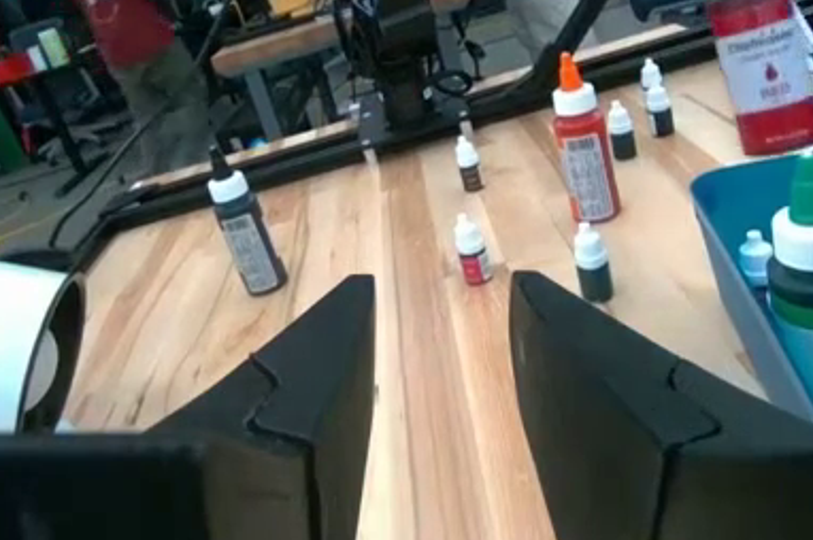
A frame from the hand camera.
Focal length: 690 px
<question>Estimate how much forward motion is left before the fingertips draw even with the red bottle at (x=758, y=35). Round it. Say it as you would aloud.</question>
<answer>twenty-two centimetres</answer>
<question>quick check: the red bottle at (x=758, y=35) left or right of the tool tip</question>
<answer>right</answer>
